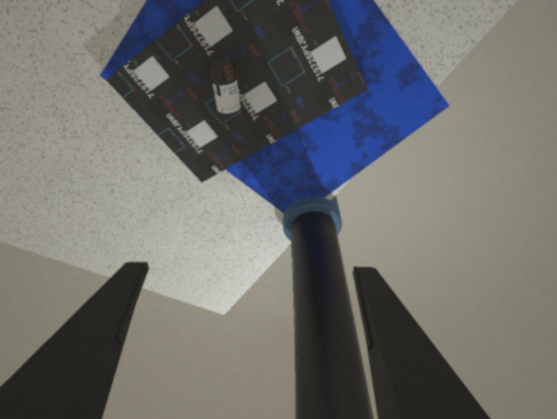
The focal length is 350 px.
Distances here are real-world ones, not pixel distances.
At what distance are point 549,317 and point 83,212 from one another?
2.59 m

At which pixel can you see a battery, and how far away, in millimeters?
(224, 85), 363 millimeters

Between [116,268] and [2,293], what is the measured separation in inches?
72.12

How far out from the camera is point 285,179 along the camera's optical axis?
1.621 feet

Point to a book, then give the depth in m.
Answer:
[271, 65], 0.377 m

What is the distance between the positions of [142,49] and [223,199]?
22.0cm

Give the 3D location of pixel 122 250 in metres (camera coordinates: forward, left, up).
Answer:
(0.583, 0.266, -0.071)

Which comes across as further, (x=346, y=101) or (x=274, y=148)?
(x=274, y=148)

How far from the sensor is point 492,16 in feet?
1.21

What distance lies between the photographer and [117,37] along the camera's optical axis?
14.62 inches

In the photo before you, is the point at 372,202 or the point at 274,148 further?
the point at 372,202

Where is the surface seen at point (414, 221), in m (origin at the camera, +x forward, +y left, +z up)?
(1.593, -0.617, -0.055)

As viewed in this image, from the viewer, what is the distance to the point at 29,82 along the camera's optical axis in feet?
1.31

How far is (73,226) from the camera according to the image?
545mm

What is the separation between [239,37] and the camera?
35.9 centimetres

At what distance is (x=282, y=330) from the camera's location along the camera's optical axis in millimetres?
2184

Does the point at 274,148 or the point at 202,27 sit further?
the point at 274,148

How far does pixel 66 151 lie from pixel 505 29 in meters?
1.25

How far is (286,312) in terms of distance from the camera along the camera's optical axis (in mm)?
2049
